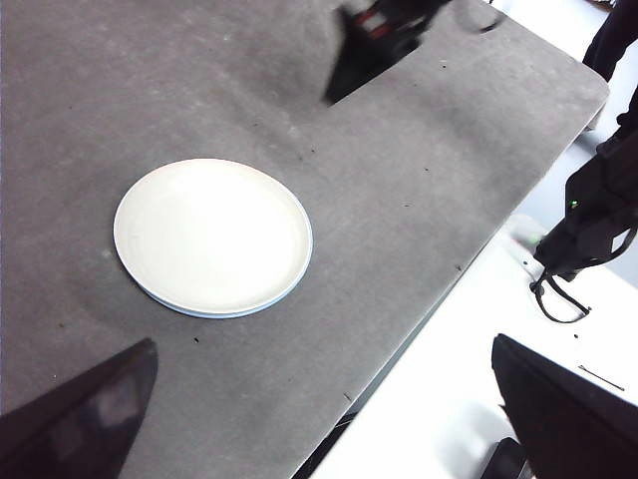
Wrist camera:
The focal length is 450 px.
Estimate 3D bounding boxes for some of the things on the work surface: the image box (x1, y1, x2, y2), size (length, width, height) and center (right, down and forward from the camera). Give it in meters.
- white plate: [114, 159, 312, 318], [0.208, 0.191, 0.017], [-0.114, -0.008, 0.512] m

